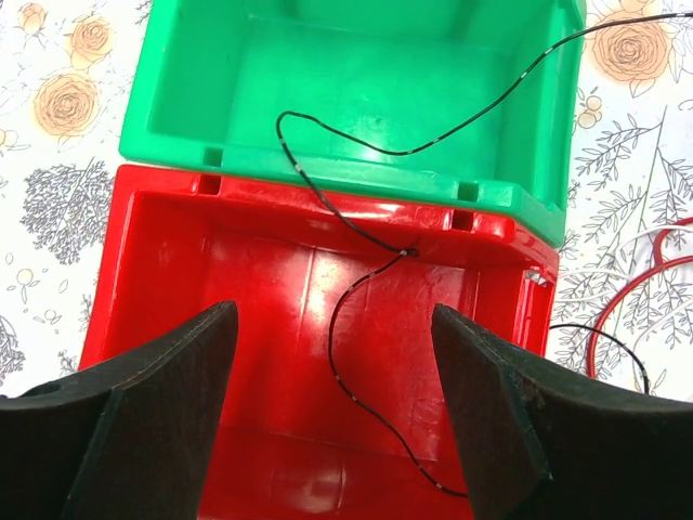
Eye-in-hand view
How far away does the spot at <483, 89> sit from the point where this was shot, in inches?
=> 8.9 in.
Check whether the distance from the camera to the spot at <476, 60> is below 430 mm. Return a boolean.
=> True
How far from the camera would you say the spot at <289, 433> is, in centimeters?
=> 21.0 cm.
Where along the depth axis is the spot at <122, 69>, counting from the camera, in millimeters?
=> 237 mm.
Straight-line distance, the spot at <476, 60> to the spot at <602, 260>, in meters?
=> 0.125 m.
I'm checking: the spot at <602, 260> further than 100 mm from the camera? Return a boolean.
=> True
